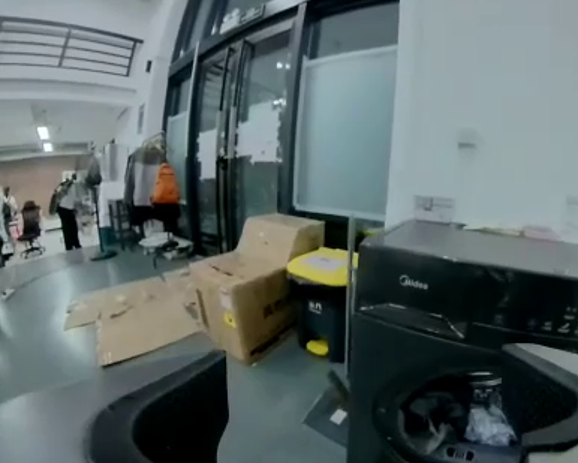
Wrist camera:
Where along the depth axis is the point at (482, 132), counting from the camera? 28.8 inches
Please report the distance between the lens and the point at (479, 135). 29.3 inches
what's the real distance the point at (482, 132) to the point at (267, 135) 67.3 inches
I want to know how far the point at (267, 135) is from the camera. 79.6 inches
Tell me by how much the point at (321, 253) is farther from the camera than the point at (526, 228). 34.2 inches
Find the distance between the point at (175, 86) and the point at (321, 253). 145.0 inches
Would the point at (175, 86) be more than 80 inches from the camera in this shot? Yes
